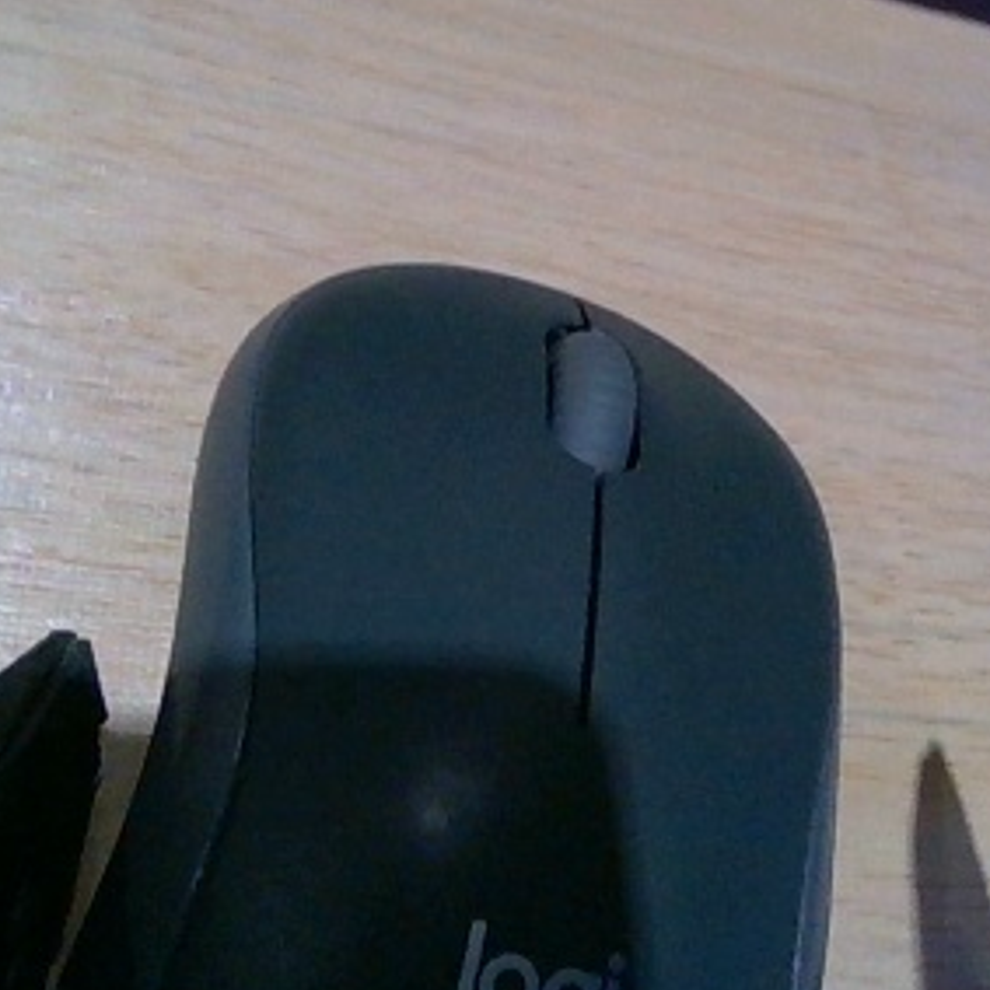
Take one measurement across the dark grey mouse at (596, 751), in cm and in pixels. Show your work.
Physical size ≈ 4.8 cm
Endpoints: (159, 724), (833, 766)
Size in pixels = √((833 - 159)² + (766 - 724)²) = 675 px
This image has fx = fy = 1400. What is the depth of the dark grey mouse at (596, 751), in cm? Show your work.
Distance from the camera = focal length × physical size / size in pixels = 1400 × 4.8 / 675 = 10.0 cm
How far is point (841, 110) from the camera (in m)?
0.186
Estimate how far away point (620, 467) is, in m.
0.107
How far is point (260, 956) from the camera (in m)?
0.083
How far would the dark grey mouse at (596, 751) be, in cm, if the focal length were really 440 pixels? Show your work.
Distance from the camera = focal length × physical size / size in pixels = 440 × 4.8 / 675 = 3.1 cm
